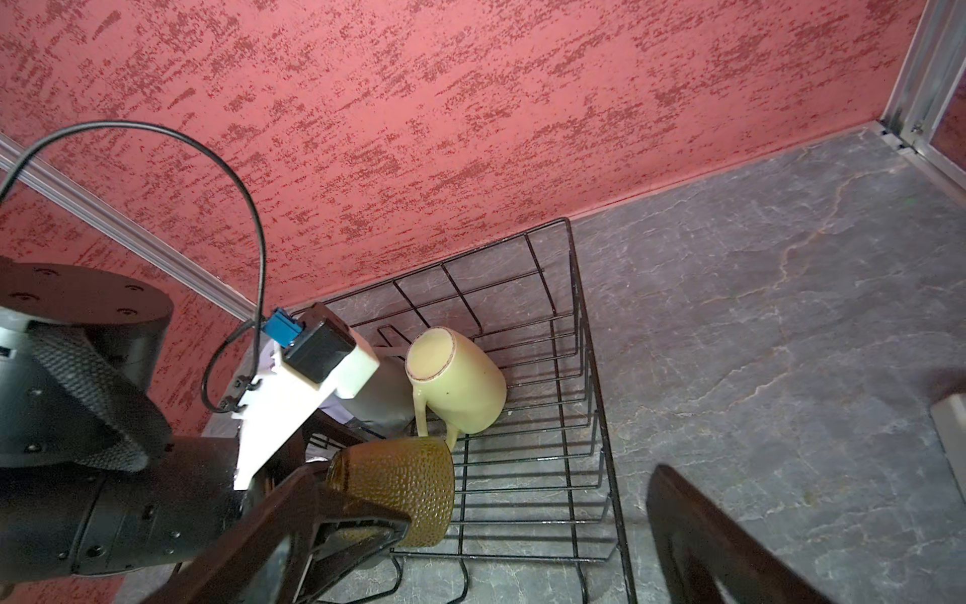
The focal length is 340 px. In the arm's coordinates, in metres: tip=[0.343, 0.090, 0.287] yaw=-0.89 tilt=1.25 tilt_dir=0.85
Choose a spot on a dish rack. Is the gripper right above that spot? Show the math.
Dish rack: pixel (538, 500)
Spot straight below the gripper: (635, 583)
Gap right in the image ~ -0.073 m
Gap up in the image ~ 0.063 m
Image right, in the arm's axes = (cos(yaw), sin(yaw)) = (cos(-0.89), sin(-0.89)) = (0.629, -0.777)
Image up, in the arm's axes = (-sin(yaw), cos(yaw)) = (0.777, 0.629)
Move = gap right * image right + gap up * image up = -0.073 * (0.629, -0.777) + 0.063 * (0.777, 0.629) = (0.003, 0.096) m
Goal = tip + move = (0.343, 0.090) + (0.003, 0.096) = (0.346, 0.186) m
Length of the move = sqrt(0.003**2 + 0.096**2) = 0.096 m
Lined up (within 0.02 m)? 0.096 >= 0.02, so no
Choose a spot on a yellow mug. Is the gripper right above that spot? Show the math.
Yellow mug: pixel (458, 380)
Spot straight below the gripper: (635, 583)
Gap right in the image ~ -0.103 m
Gap up in the image ~ 0.136 m
Image right, in the arm's axes = (cos(yaw), sin(yaw)) = (cos(-0.89), sin(-0.89)) = (0.629, -0.777)
Image up, in the arm's axes = (-sin(yaw), cos(yaw)) = (0.777, 0.629)
Move = gap right * image right + gap up * image up = -0.103 * (0.629, -0.777) + 0.136 * (0.777, 0.629) = (0.041, 0.166) m
Goal = tip + move = (0.343, 0.090) + (0.041, 0.166) = (0.384, 0.256) m
Length of the move = sqrt(0.041**2 + 0.166**2) = 0.171 m
Lined up (within 0.02 m)? 0.171 >= 0.02, so no
